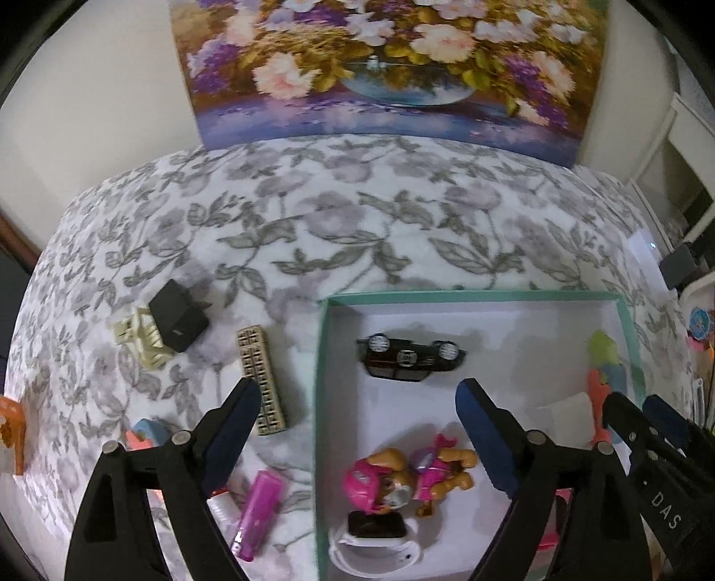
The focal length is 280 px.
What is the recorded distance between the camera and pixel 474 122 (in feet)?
0.946

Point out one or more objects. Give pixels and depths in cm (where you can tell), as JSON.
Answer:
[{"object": "patterned beige bar", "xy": [262, 380]}, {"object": "black cube charger", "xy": [179, 320], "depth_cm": 18.8}, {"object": "black toy car", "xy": [409, 360], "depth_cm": 16.6}, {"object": "white smartwatch", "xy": [376, 543]}, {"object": "cream hair clip", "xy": [141, 342], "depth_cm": 17.6}]

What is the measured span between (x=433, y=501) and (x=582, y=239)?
323 millimetres

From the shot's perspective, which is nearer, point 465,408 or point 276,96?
point 465,408

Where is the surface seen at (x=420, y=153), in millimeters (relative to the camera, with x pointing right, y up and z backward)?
(81, 194, -301)

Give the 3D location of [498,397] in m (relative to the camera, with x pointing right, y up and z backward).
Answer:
(0.107, -0.068, -0.179)

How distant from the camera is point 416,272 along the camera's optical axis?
228 millimetres

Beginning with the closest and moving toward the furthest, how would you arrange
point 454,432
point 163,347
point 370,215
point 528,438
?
point 528,438
point 454,432
point 163,347
point 370,215

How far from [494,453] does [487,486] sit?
0.124m

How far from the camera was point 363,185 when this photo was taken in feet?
0.903

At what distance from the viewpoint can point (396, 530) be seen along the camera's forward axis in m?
0.123

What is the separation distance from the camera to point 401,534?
11.9 cm

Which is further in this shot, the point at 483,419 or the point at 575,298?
the point at 575,298

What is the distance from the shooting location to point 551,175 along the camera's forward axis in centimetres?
29.2

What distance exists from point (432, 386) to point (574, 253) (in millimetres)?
230

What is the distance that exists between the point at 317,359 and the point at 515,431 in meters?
0.124

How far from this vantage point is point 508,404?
0.176 m

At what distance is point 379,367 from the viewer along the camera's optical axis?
16.9cm
